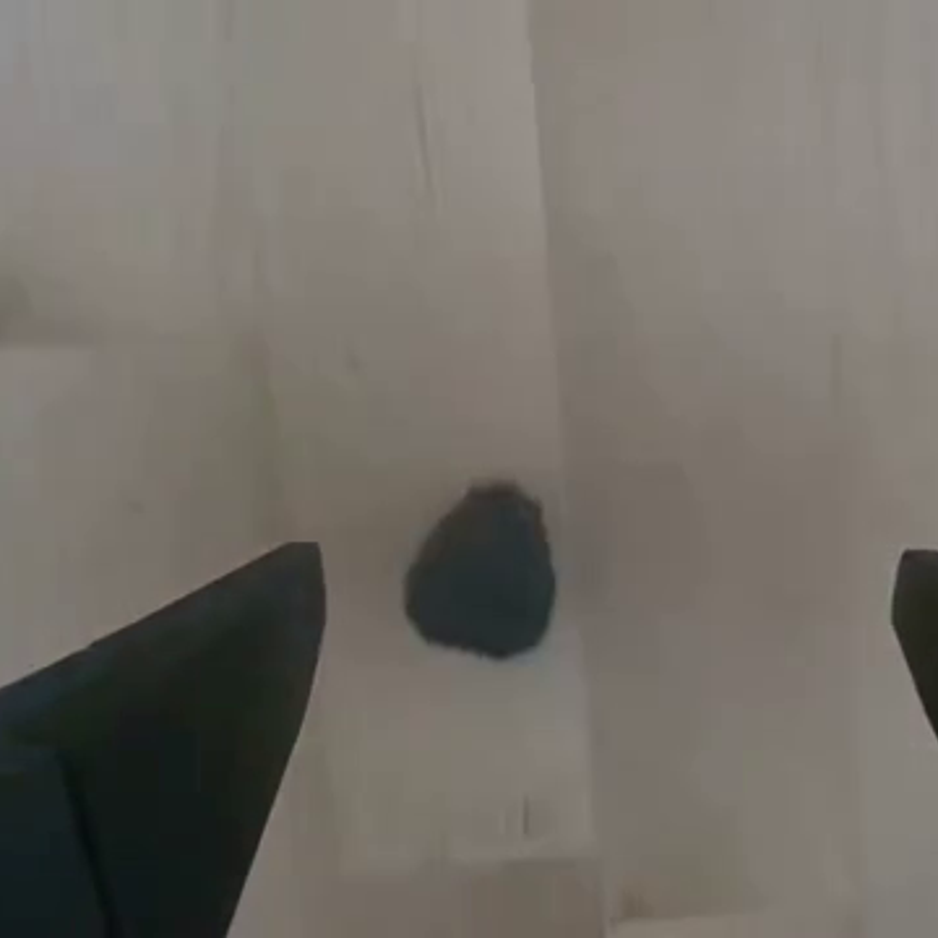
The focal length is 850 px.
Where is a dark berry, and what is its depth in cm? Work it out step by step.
Pixel: (483, 577)
Opposite edges: (479, 485), (479, 655)
Span in pixels = 655 - 485 = 170 px
Physical span ≈ 2.9 cm
Depth = focal length * physical span / span in pixels = 850 * 2.9 / 170 = 14.5 cm
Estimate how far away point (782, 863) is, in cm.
15.4
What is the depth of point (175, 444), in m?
0.137
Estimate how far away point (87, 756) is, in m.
0.064
